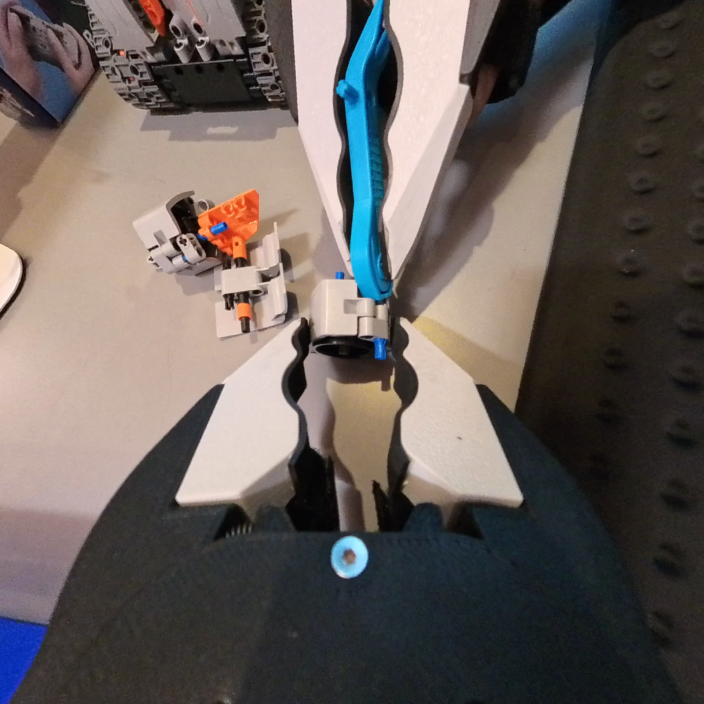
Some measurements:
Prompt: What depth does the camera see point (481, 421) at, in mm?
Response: ~80 mm.

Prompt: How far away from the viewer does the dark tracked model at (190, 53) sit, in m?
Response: ~0.194 m.

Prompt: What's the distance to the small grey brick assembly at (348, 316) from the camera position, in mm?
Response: ~121 mm.

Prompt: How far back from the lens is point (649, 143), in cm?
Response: ~14.2 cm.

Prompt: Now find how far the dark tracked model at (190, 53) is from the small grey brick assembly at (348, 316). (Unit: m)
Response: ~0.222 m.

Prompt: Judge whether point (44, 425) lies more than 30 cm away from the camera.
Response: No.

